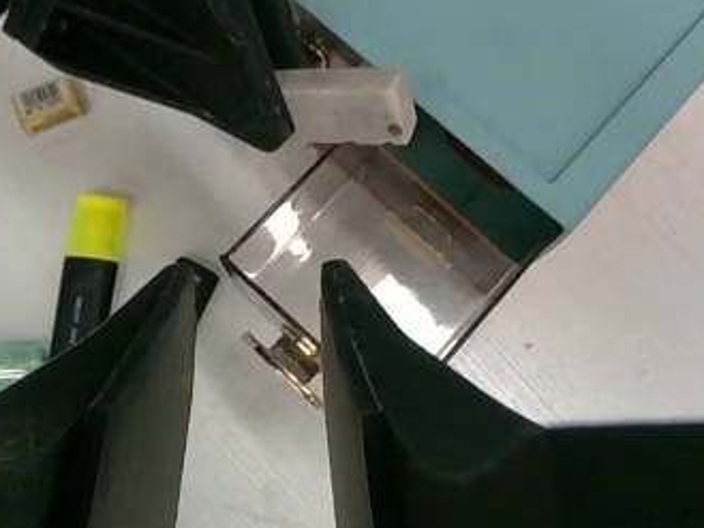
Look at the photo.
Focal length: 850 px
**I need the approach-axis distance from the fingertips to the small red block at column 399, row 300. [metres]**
The camera can't see the small red block from here.

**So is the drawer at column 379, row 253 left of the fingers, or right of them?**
Looks like right.

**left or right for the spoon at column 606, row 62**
I don't see any spoon in this image.

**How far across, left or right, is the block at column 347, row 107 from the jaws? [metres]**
I'd say 0.023 meters right.

